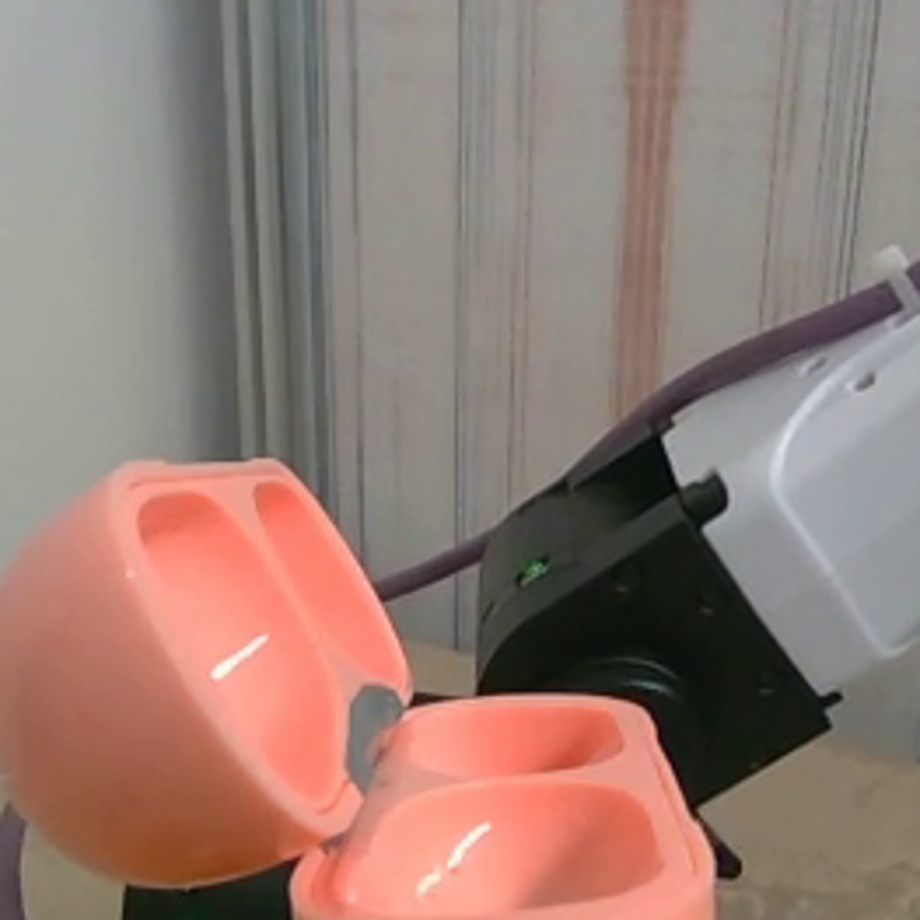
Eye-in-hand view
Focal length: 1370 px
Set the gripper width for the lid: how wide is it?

approx. 0.8 inches

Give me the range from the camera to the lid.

approx. 2.5 inches

